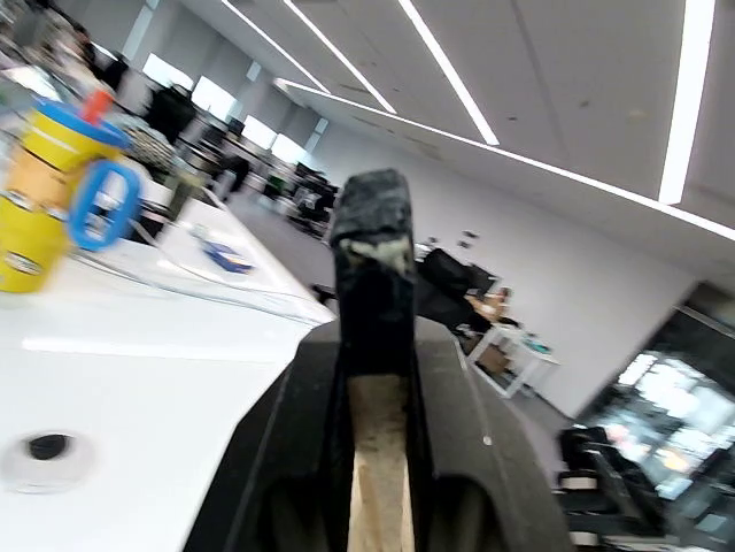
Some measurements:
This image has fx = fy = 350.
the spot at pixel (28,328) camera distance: 36.1 cm
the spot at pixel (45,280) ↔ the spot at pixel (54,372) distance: 13.7 cm
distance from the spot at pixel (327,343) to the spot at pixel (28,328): 45.4 cm
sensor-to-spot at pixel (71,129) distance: 34.7 cm
